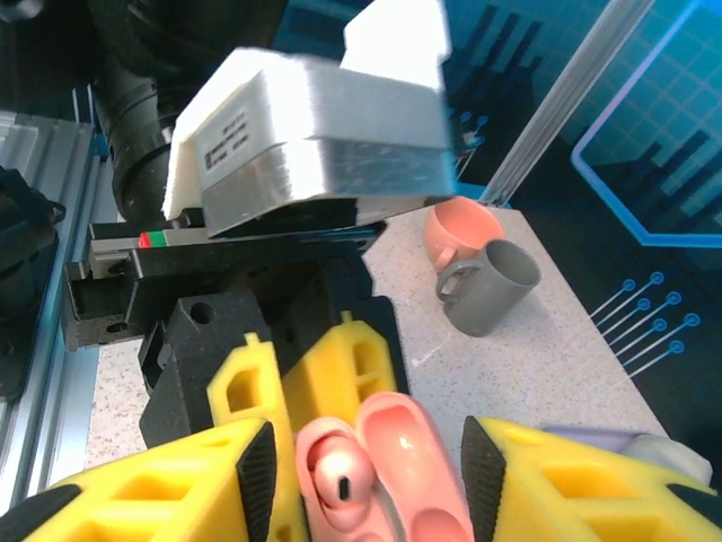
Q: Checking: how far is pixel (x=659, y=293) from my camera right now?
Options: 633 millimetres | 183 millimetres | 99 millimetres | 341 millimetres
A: 633 millimetres
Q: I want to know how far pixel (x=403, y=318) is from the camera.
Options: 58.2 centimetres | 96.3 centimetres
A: 58.2 centimetres
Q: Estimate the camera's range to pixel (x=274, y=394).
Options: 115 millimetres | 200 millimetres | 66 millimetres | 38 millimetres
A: 115 millimetres
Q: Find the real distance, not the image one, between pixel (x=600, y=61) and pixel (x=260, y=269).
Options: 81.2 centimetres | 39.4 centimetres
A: 81.2 centimetres
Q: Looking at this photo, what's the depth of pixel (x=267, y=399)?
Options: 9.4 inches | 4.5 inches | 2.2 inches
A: 4.5 inches
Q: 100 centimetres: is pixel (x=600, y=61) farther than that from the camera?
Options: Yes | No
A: No
